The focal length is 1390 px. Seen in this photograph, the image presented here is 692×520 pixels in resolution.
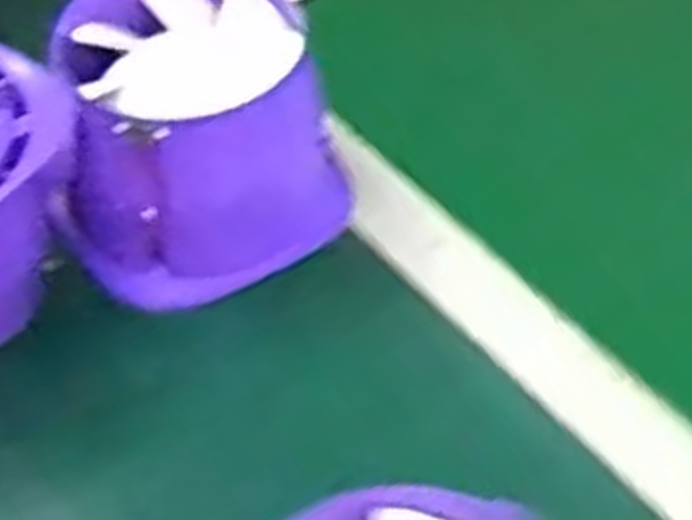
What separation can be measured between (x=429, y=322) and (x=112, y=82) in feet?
0.61

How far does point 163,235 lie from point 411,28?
0.63 m

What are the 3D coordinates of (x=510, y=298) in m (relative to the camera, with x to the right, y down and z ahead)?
(0.078, 0.018, 0.666)

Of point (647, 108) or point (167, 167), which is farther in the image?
point (647, 108)

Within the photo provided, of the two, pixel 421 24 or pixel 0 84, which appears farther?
pixel 421 24

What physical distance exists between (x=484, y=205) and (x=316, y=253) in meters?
0.56

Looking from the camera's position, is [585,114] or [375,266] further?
[585,114]

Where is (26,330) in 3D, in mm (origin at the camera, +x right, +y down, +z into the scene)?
(-149, 33, 643)

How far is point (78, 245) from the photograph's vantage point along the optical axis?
62.5cm

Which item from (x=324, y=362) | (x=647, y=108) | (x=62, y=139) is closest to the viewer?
(x=62, y=139)

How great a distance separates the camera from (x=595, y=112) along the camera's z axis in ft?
3.78

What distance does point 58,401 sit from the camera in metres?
0.64

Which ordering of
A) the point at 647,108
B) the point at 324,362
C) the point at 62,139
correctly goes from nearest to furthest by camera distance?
the point at 62,139
the point at 324,362
the point at 647,108

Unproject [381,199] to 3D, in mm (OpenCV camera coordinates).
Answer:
(18, -30, 698)

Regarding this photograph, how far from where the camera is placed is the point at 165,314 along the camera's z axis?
657 millimetres

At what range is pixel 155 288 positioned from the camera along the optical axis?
2.132ft

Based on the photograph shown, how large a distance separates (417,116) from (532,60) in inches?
4.69

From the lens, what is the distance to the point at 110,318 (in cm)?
64.9

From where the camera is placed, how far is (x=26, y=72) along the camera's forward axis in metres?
0.61

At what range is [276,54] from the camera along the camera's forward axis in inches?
25.02

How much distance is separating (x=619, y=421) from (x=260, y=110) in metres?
0.21

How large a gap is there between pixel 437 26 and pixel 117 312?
0.62m

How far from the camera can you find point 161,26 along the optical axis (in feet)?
2.21
